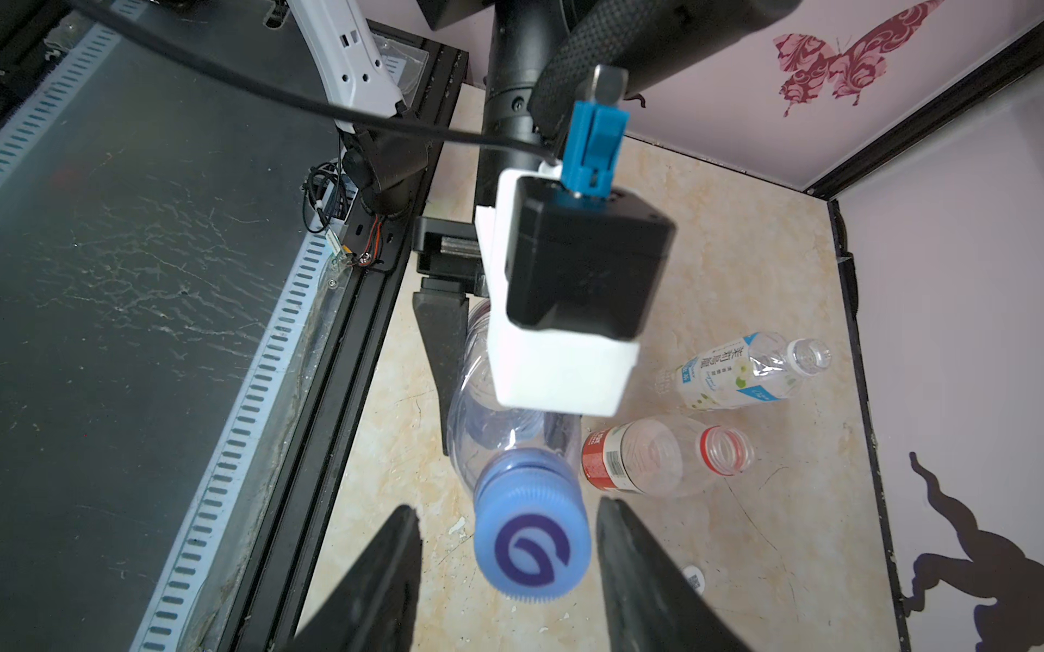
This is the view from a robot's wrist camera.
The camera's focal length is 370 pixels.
If the blue cap @ 530,517 slid steadily leftward across the picture while the taller white-green-labelled bottle @ 756,370 stayed put, would their side-to-side gap shrink at first?

no

Wiping the photo from its right edge toward its left edge, which gets reached sooner, the taller white-green-labelled bottle @ 756,370 or the blue cap @ 530,517?

the taller white-green-labelled bottle

